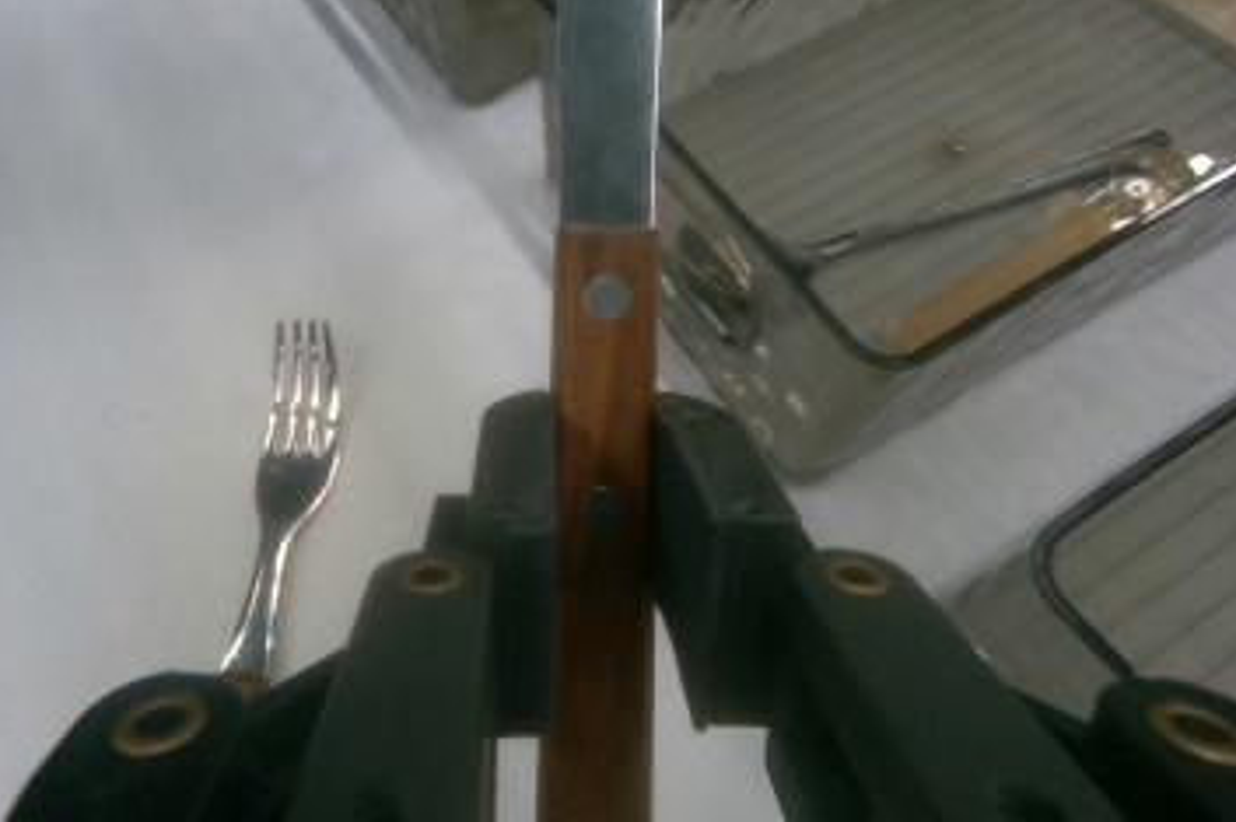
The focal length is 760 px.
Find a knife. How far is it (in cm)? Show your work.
Position in the image: (600, 386)
Edges: (554, 401), (652, 402)
Span in pixels = √((652 − 554)² + (402 − 401)²) = 98 px
True span ≈ 1.1 cm
Depth = focal length × true span / span in pixels = 760 × 1.1 / 98 = 8.5 cm
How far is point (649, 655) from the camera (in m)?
0.087
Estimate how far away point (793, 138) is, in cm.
28.0
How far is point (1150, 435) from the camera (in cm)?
22.4
